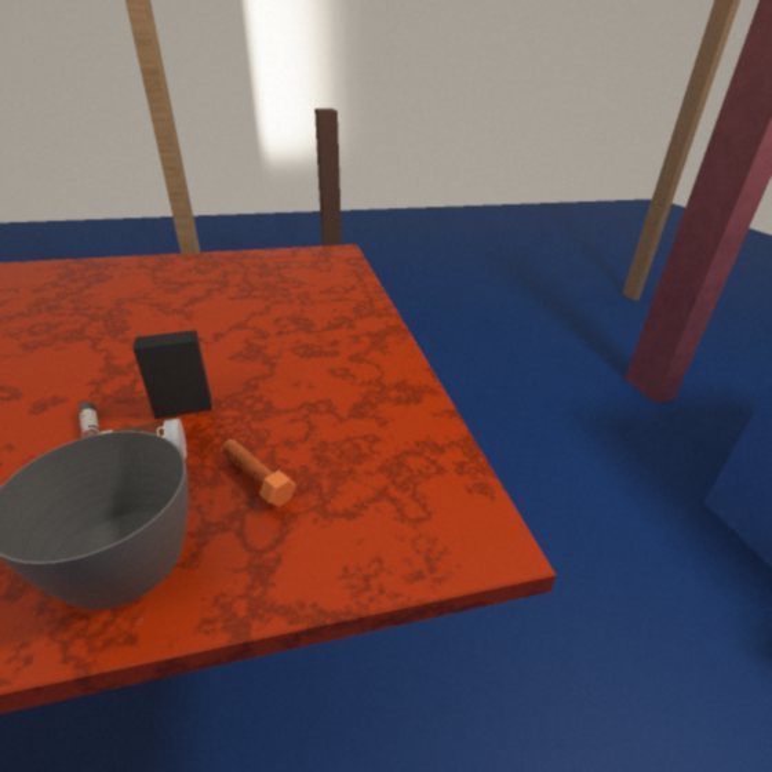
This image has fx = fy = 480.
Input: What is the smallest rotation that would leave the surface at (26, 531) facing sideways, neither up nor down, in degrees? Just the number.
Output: 13
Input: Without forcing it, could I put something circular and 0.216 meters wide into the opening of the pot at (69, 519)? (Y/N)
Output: N.
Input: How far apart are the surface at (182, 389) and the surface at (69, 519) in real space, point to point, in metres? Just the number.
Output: 0.205
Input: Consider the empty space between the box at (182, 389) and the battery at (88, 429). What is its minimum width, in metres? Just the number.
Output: 0.064
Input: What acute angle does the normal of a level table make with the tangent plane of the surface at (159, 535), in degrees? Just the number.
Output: 9
